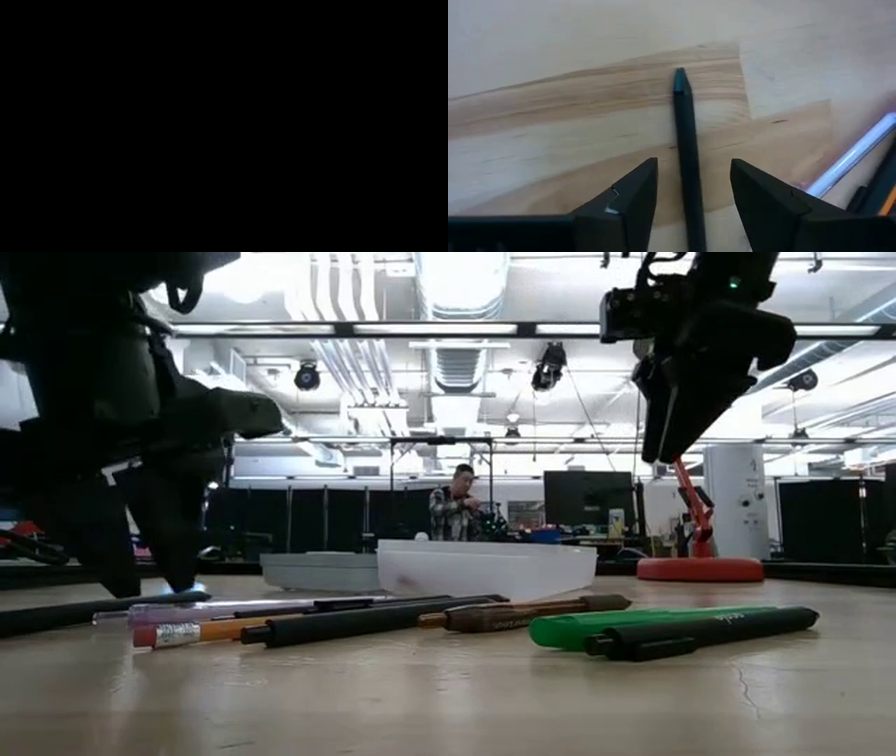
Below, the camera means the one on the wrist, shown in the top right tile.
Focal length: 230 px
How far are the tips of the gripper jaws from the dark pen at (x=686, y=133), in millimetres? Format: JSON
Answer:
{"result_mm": 18}
